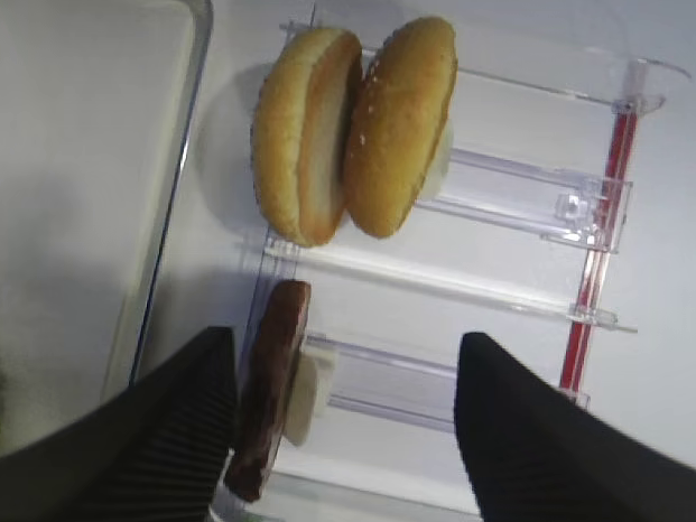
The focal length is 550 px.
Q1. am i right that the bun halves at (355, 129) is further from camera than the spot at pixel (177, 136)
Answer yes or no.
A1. No

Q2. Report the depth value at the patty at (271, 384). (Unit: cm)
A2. ~20.9 cm

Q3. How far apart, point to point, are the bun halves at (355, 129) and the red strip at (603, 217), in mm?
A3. ~159 mm

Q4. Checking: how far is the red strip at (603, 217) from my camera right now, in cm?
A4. ~29.8 cm

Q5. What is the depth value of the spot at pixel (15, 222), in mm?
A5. ~297 mm

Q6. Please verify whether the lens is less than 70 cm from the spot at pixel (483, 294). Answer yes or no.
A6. Yes

